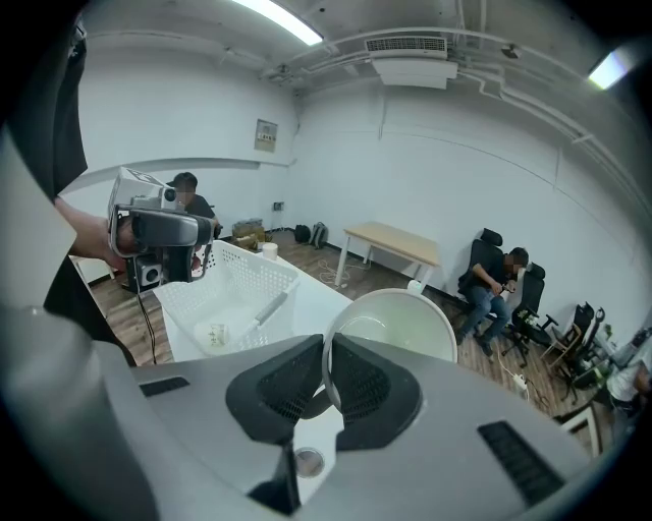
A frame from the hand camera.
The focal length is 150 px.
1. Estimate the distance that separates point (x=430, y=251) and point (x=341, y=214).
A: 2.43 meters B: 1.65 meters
B
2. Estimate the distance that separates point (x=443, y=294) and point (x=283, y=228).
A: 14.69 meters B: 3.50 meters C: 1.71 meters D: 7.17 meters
B
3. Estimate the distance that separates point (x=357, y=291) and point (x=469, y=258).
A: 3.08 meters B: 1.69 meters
B
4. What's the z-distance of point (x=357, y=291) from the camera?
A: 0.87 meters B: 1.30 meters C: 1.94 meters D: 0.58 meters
C
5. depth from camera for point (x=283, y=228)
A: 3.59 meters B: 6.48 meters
A
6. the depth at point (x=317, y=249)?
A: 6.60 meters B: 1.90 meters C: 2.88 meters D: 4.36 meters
C
